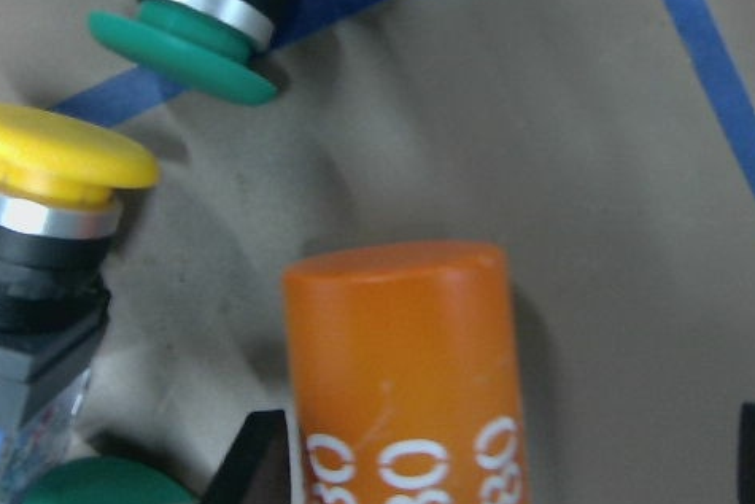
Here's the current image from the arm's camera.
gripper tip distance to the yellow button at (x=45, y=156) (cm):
10.7
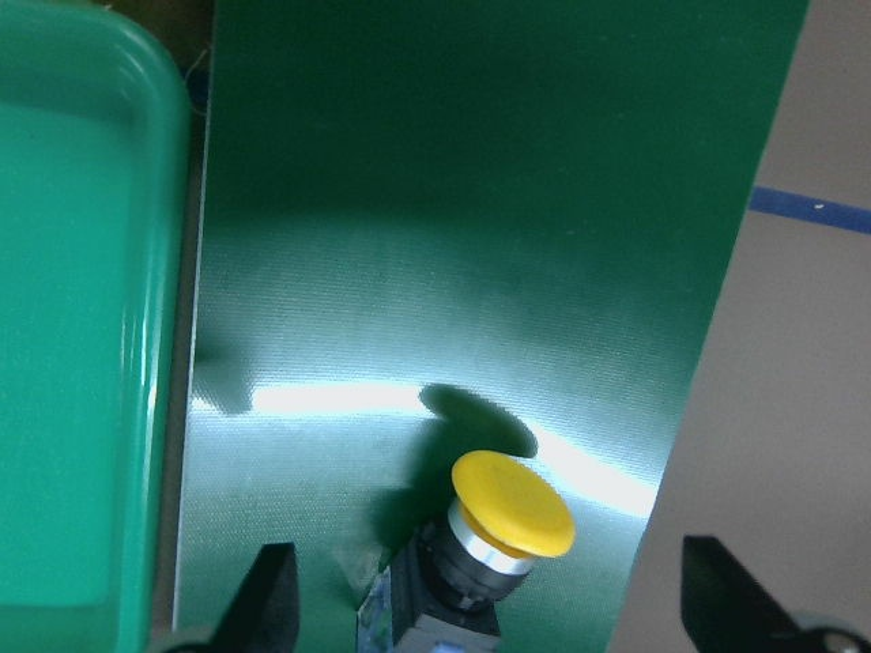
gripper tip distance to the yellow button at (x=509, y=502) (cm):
1.5
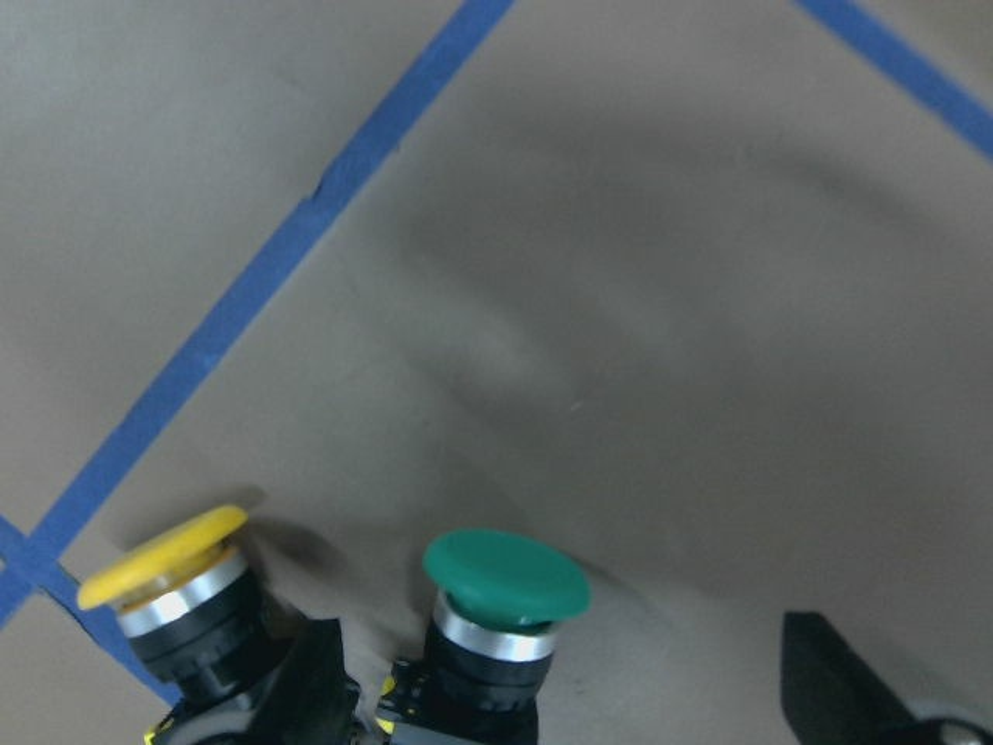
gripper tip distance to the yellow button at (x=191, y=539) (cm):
8.4
